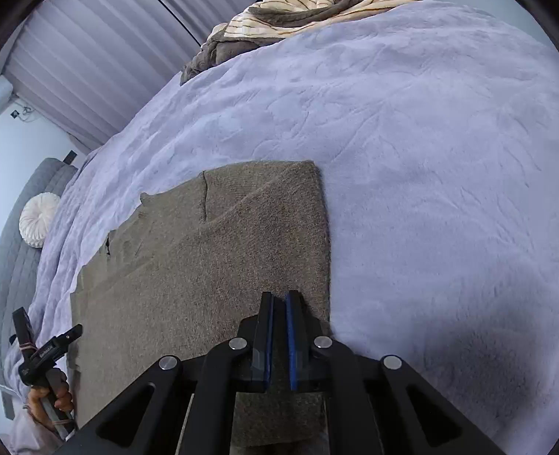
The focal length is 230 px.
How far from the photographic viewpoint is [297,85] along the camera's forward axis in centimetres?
17.5

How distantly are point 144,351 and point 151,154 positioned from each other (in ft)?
1.012

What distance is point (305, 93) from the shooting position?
164 millimetres

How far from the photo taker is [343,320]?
0.087m

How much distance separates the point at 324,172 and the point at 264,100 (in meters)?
0.111

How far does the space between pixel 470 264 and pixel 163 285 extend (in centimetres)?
18.7

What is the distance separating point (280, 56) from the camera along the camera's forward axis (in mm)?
225

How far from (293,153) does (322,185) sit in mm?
36

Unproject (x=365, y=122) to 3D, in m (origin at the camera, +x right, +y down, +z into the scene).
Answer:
(0.053, -0.066, 0.122)

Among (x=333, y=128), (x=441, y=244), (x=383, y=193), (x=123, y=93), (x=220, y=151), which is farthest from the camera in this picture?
(x=123, y=93)

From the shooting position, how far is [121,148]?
69.1 cm

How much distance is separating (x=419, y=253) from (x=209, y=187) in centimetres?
15.3

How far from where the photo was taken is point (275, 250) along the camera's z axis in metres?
0.116

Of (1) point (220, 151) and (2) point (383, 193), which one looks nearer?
(2) point (383, 193)

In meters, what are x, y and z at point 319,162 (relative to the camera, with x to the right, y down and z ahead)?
(0.024, -0.039, 0.130)

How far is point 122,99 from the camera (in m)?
1.257

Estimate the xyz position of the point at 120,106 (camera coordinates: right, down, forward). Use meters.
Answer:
(-1.268, -1.002, 1.303)

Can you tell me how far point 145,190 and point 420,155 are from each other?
290 millimetres

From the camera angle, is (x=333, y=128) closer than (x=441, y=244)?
No

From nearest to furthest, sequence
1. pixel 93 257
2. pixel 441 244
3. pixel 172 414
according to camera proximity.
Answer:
pixel 172 414 < pixel 441 244 < pixel 93 257

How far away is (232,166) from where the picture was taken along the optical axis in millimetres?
165

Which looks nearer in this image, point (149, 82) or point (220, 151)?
point (220, 151)

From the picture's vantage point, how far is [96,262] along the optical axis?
27.2 cm
